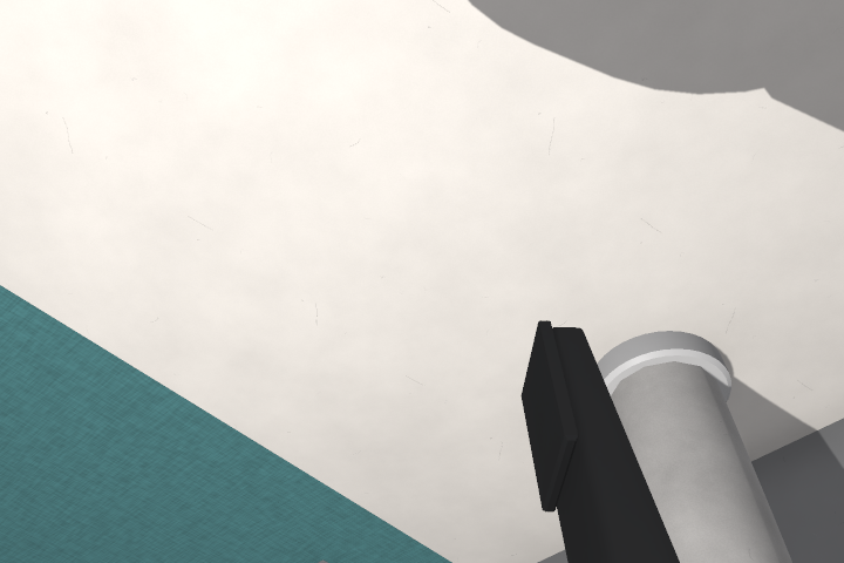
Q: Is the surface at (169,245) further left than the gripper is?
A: Yes.
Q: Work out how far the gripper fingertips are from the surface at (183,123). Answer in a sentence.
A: The gap is 34.4 cm.
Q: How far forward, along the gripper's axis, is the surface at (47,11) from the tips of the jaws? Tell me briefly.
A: About 30.9 cm along the axis.
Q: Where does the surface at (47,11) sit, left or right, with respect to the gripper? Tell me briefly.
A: Left, I think.
